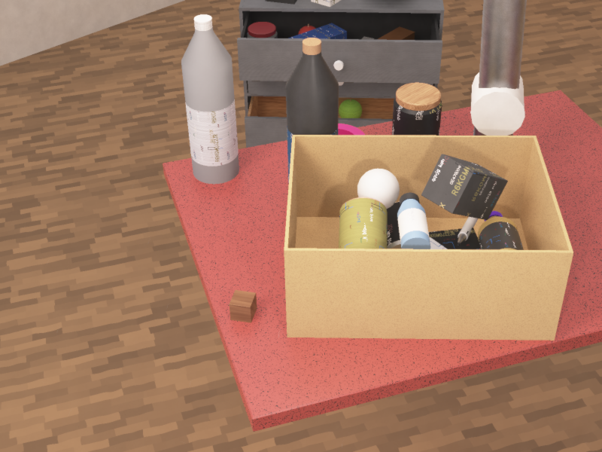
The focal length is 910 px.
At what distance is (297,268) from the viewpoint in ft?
4.21

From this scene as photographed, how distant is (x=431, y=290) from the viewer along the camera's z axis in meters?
1.30

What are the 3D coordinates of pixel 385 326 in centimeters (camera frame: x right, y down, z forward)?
(12.6, 14.9, 134.9)

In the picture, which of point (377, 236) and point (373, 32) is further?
point (373, 32)

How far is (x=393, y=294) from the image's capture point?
1.31m

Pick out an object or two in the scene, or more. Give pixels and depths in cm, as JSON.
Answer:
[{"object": "bottle", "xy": [210, 105], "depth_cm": 158.6}, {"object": "ball", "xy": [379, 187], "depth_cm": 140.4}]

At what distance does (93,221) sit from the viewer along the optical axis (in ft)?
9.97

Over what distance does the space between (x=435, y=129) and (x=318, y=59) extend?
0.32 meters

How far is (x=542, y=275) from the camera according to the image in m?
1.28

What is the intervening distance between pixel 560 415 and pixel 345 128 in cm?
108.7

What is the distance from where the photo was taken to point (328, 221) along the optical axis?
62.56 inches

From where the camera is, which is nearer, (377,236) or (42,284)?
(377,236)

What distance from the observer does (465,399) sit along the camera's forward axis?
2402 millimetres

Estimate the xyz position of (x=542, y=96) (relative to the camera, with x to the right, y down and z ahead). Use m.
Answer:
(0.513, -0.275, 1.924)

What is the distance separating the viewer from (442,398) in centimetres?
240.5

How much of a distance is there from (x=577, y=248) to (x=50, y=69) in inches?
114.31

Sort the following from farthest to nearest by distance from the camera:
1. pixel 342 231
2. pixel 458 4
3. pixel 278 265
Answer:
pixel 458 4 → pixel 278 265 → pixel 342 231

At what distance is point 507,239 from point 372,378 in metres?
0.29
